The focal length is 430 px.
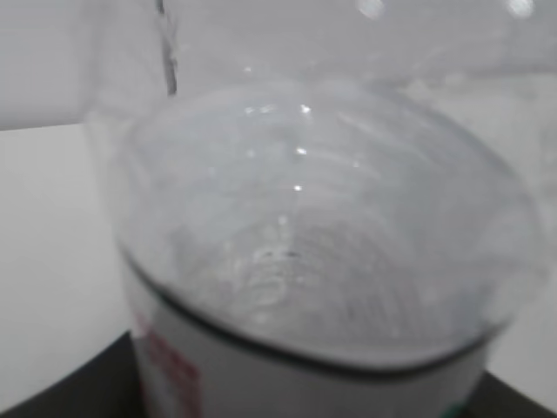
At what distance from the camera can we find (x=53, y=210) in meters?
0.27

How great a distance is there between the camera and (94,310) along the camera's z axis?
0.22 meters

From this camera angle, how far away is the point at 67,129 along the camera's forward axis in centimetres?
34.4

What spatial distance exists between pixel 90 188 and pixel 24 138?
0.307ft

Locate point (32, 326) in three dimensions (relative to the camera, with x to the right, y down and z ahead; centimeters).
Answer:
(-11.9, 6.4, 21.0)

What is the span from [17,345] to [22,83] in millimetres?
216

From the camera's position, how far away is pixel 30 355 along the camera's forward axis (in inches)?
7.83

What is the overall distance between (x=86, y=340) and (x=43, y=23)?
22.9cm

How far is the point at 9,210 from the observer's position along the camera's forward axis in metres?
0.27

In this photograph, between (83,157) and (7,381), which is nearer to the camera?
(7,381)

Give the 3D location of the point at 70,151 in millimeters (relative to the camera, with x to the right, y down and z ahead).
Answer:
(-155, -32, 322)

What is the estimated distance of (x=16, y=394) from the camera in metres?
0.18

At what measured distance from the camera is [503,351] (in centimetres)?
20.0

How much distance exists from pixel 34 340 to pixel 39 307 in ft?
0.06

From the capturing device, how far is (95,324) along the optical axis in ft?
0.69

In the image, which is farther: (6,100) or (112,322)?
(6,100)

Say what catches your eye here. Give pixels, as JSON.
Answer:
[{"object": "clear bottle", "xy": [313, 245]}]

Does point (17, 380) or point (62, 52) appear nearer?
point (17, 380)
